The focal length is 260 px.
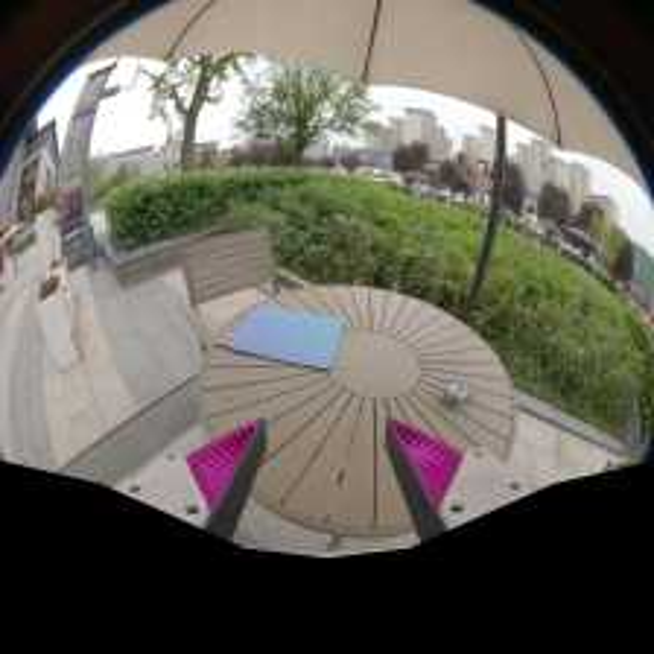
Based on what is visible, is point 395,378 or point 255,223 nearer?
point 395,378

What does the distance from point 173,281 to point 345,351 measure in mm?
2682

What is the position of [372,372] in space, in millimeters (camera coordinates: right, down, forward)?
(103, 106, 576)

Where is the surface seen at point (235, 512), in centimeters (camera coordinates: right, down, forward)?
(-3.9, 7.8, 8.0)

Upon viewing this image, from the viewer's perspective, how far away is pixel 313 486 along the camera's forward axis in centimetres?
34.7

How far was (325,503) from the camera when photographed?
0.323m

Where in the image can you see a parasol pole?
(494, 205)

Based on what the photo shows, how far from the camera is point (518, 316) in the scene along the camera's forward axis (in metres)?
1.586

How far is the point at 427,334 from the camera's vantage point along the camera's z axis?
725 millimetres

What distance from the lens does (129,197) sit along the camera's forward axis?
1.992m

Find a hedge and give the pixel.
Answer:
(351, 220)

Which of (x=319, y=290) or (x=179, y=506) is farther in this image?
(x=319, y=290)

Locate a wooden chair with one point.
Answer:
(229, 270)

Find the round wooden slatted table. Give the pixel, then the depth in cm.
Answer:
(345, 410), 48.0 cm

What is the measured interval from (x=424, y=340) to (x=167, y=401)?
1.429 meters

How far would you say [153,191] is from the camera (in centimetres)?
222.9

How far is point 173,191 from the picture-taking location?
250.1 cm

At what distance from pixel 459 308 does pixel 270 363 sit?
5.432 ft

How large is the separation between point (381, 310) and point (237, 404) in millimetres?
535

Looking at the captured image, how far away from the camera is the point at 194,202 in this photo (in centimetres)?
284.8

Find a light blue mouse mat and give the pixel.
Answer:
(290, 340)

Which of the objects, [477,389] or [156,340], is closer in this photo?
[477,389]

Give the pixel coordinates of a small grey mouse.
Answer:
(456, 392)
